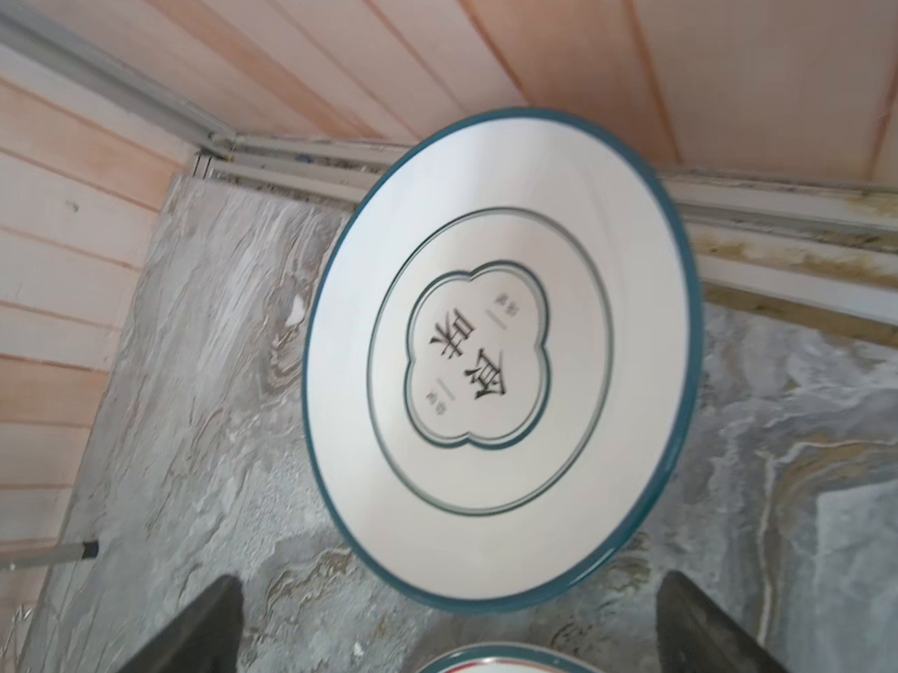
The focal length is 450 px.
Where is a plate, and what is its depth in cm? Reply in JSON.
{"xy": [503, 356], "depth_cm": 20.2}
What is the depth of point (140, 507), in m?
0.407
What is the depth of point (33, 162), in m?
0.447
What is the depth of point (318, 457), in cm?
23.9
